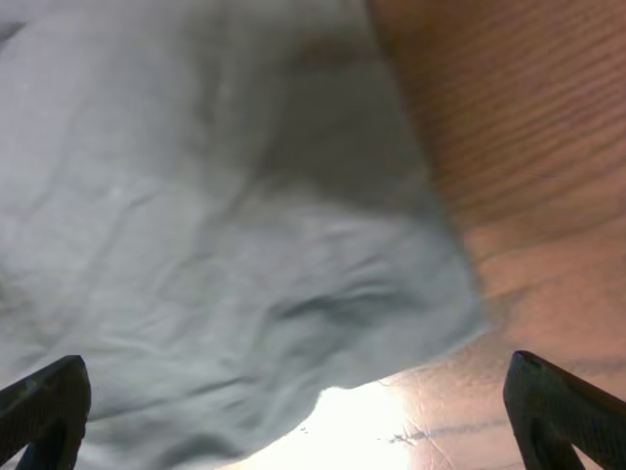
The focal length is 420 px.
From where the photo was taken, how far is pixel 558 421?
0.262 feet

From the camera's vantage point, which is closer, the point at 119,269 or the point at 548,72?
the point at 548,72

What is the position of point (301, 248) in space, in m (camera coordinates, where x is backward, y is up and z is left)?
(-0.196, -0.006, 0.005)

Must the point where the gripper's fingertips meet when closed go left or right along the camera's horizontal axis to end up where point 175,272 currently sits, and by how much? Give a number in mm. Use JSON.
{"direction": "left", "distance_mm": 63}

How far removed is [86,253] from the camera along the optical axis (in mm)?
210

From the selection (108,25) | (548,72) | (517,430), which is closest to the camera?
(517,430)

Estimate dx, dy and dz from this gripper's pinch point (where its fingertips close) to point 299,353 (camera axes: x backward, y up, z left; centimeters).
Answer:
(-10.4, -2.1, 0.2)

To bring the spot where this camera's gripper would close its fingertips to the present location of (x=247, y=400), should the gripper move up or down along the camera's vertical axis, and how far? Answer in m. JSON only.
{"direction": "down", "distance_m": 0.045}

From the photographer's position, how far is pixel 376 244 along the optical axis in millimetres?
191

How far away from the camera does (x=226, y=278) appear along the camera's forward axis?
0.660 ft

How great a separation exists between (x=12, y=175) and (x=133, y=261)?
81mm

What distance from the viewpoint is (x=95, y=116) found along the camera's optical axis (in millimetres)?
205

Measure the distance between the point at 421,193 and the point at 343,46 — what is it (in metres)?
0.074

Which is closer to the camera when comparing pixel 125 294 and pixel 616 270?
pixel 616 270

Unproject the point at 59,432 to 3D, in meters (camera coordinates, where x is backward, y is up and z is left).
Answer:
(-0.082, -0.040, 0.051)

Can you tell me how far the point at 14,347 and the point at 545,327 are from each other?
26.2 cm

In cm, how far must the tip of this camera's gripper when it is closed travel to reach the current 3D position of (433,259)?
11.3

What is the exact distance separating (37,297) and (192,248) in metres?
0.091

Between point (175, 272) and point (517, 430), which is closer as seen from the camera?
point (517, 430)

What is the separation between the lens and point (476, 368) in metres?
0.189

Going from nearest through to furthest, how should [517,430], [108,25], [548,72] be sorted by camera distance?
[517,430], [548,72], [108,25]

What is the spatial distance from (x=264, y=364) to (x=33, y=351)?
127 mm

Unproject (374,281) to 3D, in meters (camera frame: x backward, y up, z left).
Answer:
(-0.192, -0.021, -0.028)

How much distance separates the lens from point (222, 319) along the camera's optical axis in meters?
0.202

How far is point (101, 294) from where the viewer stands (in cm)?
21.0

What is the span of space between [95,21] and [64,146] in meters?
0.064

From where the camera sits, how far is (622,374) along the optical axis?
0.181 m
